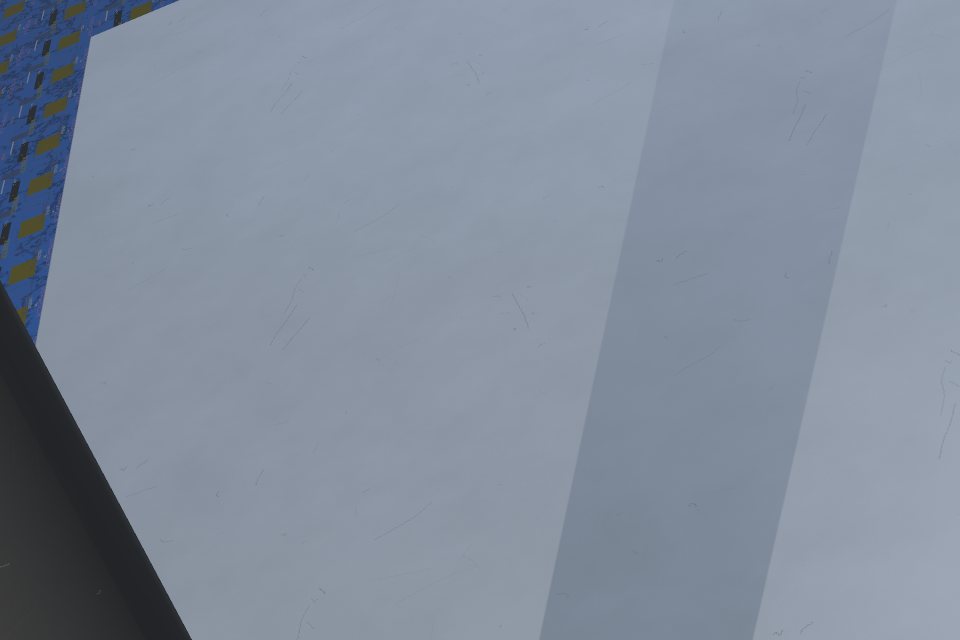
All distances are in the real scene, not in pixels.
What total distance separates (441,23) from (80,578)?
107.1 cm

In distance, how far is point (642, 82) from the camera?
52.25 inches

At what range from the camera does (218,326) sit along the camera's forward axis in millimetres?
1282

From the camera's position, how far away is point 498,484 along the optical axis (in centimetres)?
104.2

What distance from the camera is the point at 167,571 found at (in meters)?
1.091

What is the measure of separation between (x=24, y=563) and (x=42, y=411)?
3.3cm

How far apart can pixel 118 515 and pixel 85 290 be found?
2.980 feet

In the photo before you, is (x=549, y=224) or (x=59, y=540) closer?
(x=59, y=540)

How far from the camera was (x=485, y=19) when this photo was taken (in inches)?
58.88

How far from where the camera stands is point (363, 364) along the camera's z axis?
118.2 cm

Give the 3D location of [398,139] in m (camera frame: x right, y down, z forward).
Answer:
(-0.052, -0.115, 1.394)

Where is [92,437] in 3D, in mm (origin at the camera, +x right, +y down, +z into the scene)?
(-219, 66, 1232)

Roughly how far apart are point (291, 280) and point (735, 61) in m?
0.295

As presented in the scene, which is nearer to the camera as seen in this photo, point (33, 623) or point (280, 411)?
point (33, 623)

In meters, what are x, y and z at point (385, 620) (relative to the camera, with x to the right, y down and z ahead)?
(-0.043, 0.136, 0.989)

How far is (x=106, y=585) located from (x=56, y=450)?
3.4 cm

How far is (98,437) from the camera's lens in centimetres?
122.9

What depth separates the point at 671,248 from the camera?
1157 millimetres

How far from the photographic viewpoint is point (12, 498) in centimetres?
46.8

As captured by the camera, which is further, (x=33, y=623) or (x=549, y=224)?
(x=549, y=224)
